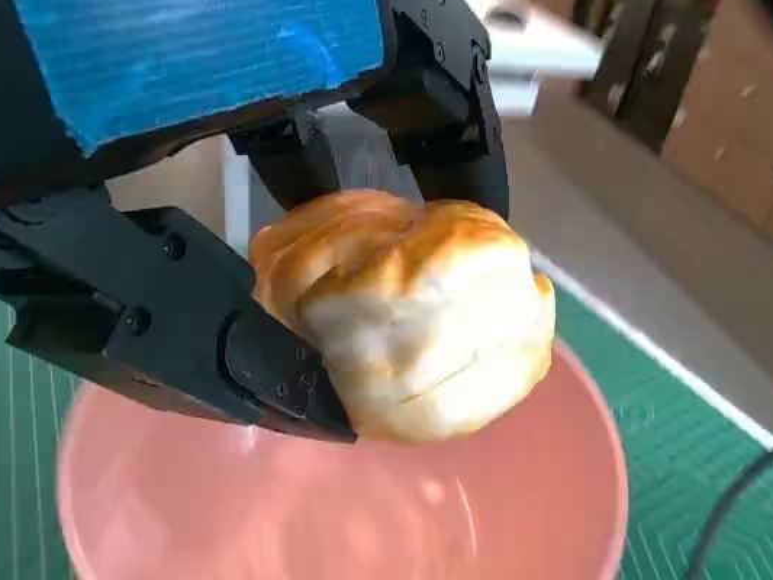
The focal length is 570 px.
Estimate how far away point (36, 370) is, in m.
0.32
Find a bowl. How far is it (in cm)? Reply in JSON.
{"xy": [168, 496], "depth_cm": 19.7}
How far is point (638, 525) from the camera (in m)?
0.29
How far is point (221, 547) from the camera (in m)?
0.20
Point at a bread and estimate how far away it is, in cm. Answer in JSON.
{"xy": [409, 332], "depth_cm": 11.1}
